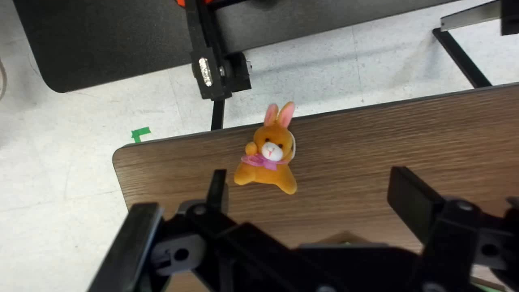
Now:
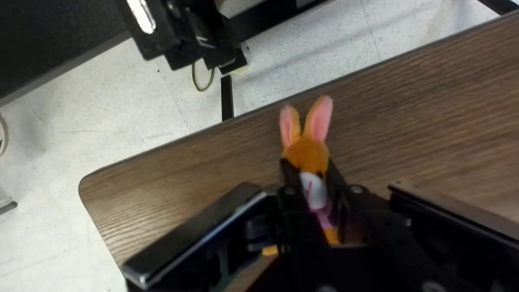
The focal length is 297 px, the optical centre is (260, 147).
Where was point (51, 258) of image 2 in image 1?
[23, 208]
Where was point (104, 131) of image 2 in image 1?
[99, 97]
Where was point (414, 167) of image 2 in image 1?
[349, 182]
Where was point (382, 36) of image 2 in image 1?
[365, 63]
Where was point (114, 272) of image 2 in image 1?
[85, 230]
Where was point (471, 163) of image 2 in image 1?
[384, 185]
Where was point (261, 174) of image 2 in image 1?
hidden
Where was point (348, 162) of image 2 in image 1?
[308, 171]
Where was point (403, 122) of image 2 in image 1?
[346, 152]
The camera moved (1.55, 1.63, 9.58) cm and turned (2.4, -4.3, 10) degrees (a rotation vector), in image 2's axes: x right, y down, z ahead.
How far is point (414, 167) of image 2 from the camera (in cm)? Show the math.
Match in image 1: (349, 182)
Lens distortion: small
Corrected for the turn = (349, 182) rotated by (-2.4, 4.3, -10) degrees = (380, 177)
Shift in x = 380 - 414 = -34 px
Pixels from centre = 380 - 260 = 120 px
Depth = (focal length · move right - pixels from centre · move ahead) / shift = (297 · 1.55 - 120 · 9.58) / (-34) = (460.35 - 1149.6) / (-34) = -689.25 / (-34) = 20.3 cm
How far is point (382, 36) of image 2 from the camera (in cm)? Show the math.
Match in image 1: (365, 63)
Lens distortion: small
Corrected for the turn = (365, 63) rotated by (-2.4, 4.3, -10) degrees = (374, 55)
Shift in y = 55 - 36 = 19 px
Pixels from centre = 55 - 147 = -92 px
Depth = (focal length · move down - pixels from centre · move ahead) / shift = (297 · 1.63 - (-92) · 9.58) / 19 = (484.11 - (-881.36)) / 19 = 1365.47 / 19 = 71.9 cm
